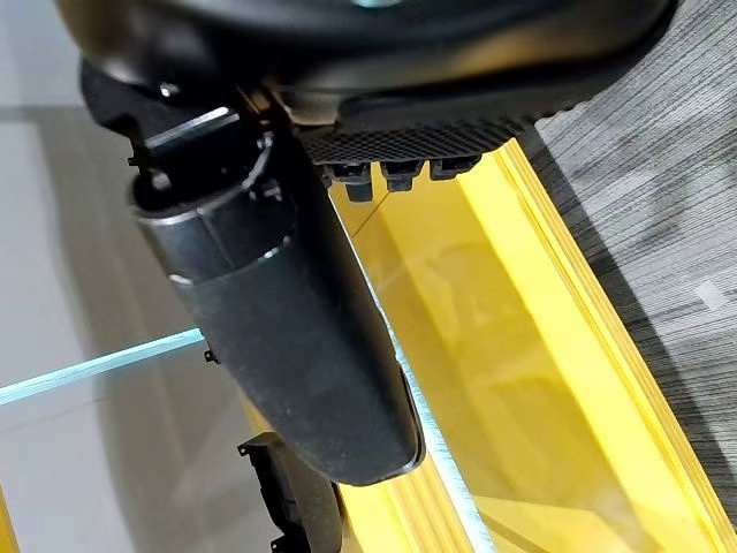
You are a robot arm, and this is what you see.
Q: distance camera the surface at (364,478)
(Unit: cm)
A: Roughly 9.6 cm from the viewpoint.
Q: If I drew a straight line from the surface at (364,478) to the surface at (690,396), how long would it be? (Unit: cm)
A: ~74.0 cm
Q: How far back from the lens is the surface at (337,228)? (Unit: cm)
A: Roughly 7.0 cm.
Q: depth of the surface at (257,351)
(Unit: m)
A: The camera is 0.072 m from the surface at (257,351).
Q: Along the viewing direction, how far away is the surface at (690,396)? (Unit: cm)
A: That's 58.0 cm.
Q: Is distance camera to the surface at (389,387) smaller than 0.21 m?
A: yes
